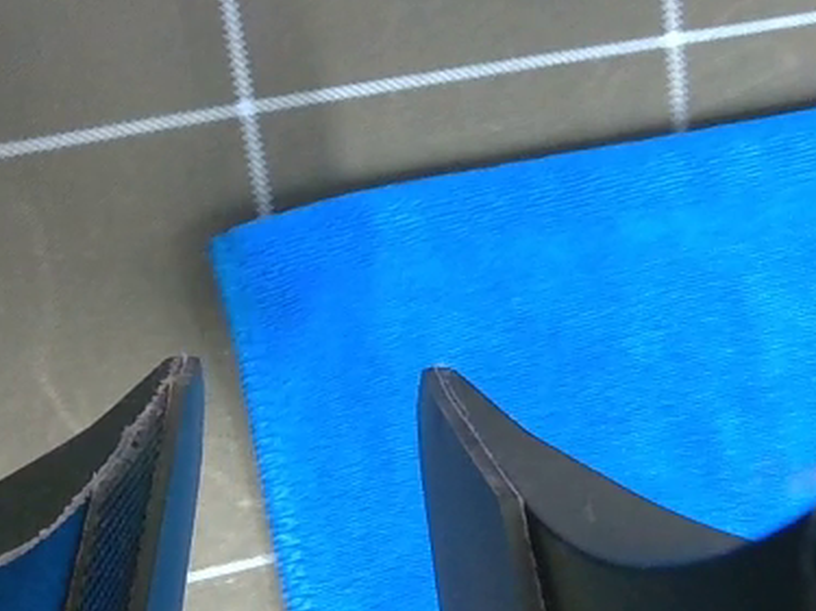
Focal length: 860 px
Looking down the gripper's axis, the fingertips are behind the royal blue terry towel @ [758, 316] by 47 millimetres.
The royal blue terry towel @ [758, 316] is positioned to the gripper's right.
